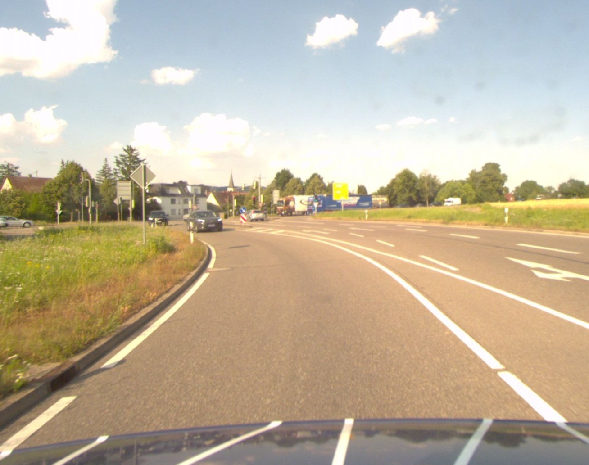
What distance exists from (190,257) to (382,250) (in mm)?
6467

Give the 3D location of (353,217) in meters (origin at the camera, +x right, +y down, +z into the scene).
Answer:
(6.48, -1.61, 42.83)

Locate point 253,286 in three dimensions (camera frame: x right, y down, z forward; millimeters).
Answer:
(-824, 1171, 9383)

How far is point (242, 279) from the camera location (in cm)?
1048

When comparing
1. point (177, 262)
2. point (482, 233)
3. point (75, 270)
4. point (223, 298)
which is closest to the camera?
point (223, 298)

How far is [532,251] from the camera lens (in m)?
11.9

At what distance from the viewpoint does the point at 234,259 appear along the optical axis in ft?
48.5

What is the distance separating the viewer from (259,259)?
561 inches

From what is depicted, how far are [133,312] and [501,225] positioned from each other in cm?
1975

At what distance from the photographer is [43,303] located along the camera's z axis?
6.66 m

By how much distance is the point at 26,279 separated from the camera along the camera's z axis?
8.10 m

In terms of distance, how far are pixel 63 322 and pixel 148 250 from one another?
726 centimetres

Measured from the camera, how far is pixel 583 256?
10.2 metres

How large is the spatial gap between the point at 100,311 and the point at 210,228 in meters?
24.7

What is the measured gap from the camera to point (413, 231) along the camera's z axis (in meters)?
23.0

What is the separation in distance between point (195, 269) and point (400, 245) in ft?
27.5

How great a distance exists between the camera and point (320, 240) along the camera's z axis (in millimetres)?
20707

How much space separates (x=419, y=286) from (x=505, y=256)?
15.7ft

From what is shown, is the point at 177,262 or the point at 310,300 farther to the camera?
the point at 177,262

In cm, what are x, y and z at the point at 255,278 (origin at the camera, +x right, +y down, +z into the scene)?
(-85, 111, 1035)

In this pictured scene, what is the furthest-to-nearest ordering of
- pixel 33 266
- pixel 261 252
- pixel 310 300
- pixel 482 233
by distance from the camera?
pixel 482 233, pixel 261 252, pixel 33 266, pixel 310 300

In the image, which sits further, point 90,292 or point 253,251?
point 253,251

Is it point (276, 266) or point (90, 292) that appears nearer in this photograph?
point (90, 292)
